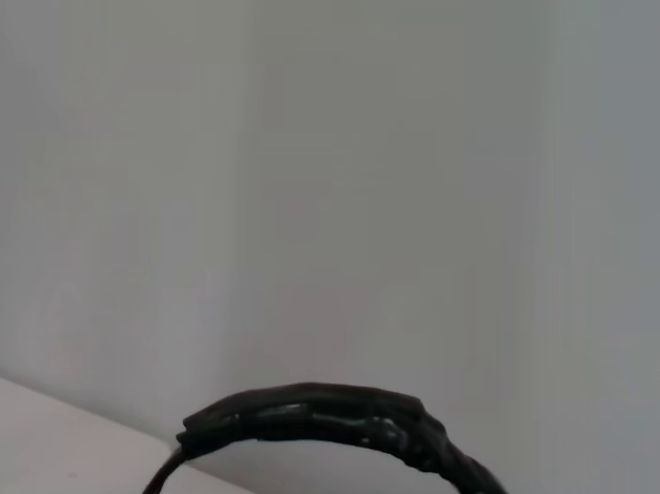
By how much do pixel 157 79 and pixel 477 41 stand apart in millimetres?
320

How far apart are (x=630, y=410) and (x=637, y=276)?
0.088 meters

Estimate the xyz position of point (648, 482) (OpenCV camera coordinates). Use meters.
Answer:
(0.206, 0.152, 0.411)

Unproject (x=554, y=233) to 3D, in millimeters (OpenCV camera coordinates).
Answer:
(150, -9, 428)

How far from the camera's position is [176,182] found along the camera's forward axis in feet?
2.027

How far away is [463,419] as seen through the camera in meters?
0.478

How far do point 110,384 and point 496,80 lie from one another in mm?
510

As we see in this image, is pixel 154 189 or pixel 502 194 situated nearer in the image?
pixel 502 194

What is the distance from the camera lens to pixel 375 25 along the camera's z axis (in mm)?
489

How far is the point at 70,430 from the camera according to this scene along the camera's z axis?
65.5 centimetres

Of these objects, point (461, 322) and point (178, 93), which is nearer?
point (461, 322)

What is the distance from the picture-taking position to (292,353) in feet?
1.847

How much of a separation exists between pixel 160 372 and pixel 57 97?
0.316 meters

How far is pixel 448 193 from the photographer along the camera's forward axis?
18.41 inches

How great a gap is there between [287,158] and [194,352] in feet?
0.721

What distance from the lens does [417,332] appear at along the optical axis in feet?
1.621

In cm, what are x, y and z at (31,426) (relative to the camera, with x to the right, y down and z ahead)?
(-30.4, 18.3, 65.8)

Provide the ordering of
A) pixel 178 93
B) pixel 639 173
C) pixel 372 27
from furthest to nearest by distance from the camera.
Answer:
pixel 178 93
pixel 372 27
pixel 639 173

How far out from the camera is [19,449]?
0.604 m

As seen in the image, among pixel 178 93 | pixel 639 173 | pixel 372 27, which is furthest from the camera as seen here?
pixel 178 93

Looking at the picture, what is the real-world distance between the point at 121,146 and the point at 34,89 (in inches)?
5.89

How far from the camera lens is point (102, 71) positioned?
0.656m
